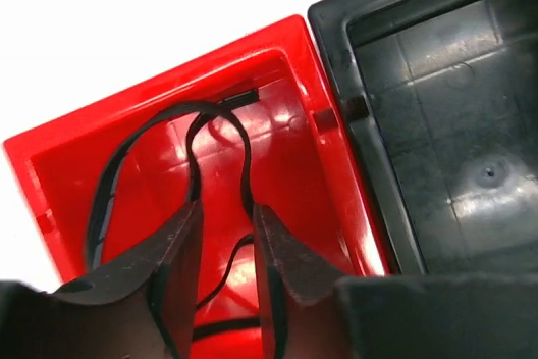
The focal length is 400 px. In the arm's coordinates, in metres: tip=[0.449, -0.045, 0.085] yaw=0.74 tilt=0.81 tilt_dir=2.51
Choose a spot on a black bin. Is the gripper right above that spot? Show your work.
Black bin: at (448, 45)
Where the gripper would land: (256, 184)
Offset right in the picture ≈ 0.091 m
Offset up in the picture ≈ 0.067 m
Picture right, in the arm's axes = (cos(yaw), sin(yaw)) = (cos(0.74), sin(0.74)) = (0.738, 0.674)
Picture up, in the arm's axes = (-sin(yaw), cos(yaw)) = (-0.674, 0.738)
Move = offset right × picture right + offset up × picture up = 0.091 × (0.738, 0.674) + 0.067 × (-0.674, 0.738) = (0.022, 0.111) m
Target = tip + move = (0.449, -0.045) + (0.022, 0.111) = (0.471, 0.066) m
Length of the move = √(0.022² + 0.111²) = 0.113 m
Lined up (within 0.02 m)? 0.113 ≥ 0.02, so no
